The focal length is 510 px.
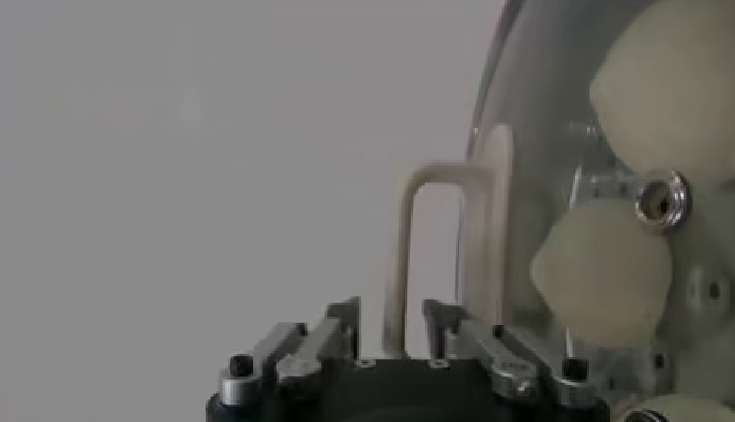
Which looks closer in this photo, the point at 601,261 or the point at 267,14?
the point at 601,261

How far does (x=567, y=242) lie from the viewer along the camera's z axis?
0.241 metres

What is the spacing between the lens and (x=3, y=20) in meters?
0.471

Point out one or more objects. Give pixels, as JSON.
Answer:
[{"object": "lid handle", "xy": [401, 253]}]

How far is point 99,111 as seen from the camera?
47.4 centimetres

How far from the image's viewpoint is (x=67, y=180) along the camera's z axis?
1.539 feet

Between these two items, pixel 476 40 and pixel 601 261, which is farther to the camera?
pixel 476 40

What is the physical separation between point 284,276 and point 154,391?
6.09 inches

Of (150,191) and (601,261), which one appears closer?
(601,261)

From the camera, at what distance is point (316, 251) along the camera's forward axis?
18.95 inches

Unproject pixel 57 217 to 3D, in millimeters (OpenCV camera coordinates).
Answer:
(-288, 6, 467)

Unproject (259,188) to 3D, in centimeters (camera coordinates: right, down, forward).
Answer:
(-10.2, -2.2, 48.1)

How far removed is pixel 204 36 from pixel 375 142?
0.196m

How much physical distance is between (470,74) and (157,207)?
330 mm

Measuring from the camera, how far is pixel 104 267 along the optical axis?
0.467 meters

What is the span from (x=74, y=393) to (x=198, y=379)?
0.110 metres

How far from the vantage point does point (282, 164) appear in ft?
1.589

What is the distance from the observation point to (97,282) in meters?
0.465
